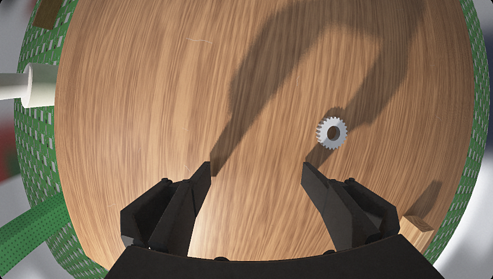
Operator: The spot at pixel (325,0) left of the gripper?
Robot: nope
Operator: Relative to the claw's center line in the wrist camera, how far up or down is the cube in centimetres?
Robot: down by 8.6 cm
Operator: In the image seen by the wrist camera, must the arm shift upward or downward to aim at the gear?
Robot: up
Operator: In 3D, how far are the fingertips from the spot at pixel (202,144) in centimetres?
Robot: 5.5 cm
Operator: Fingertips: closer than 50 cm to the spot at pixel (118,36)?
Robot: yep
